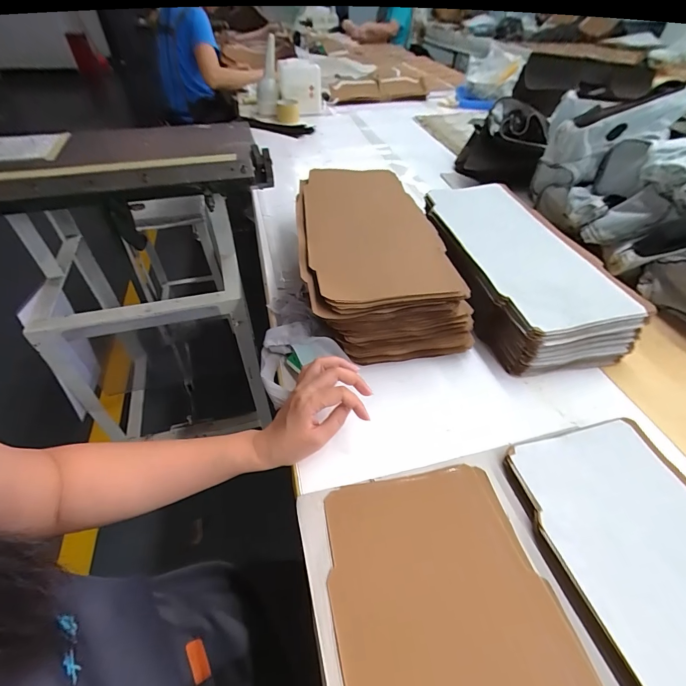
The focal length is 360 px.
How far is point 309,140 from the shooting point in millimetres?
1110

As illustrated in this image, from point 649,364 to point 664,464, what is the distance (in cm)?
17.6

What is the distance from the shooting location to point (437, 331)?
0.498m

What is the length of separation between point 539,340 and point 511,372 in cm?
6.8

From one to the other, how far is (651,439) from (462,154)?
91.5 cm

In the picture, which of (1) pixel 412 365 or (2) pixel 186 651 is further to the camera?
(1) pixel 412 365

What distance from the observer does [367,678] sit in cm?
30.7

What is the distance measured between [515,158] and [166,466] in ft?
3.509

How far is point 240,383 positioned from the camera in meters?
1.024

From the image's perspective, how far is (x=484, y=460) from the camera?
16.73 inches

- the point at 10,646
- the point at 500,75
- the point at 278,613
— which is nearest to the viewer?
the point at 10,646

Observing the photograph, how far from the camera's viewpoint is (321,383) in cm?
40.7

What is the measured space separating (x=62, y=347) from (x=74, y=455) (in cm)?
49.6

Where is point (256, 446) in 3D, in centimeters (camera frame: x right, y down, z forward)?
(-9.6, 11.5, 39.5)

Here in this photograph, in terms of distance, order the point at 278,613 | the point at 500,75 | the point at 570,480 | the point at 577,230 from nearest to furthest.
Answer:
the point at 570,480
the point at 278,613
the point at 577,230
the point at 500,75

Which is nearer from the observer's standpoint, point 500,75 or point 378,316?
point 378,316

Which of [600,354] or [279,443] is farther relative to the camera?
[600,354]

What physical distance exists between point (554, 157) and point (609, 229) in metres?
0.212

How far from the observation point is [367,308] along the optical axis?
0.446 meters

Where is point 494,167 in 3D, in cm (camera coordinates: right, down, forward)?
(41.7, -48.2, 98.3)

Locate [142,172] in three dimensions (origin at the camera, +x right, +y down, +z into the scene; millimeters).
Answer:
(-356, -302, 633)

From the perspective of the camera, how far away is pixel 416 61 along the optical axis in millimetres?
2246

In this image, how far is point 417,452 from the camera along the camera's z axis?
55.4 centimetres
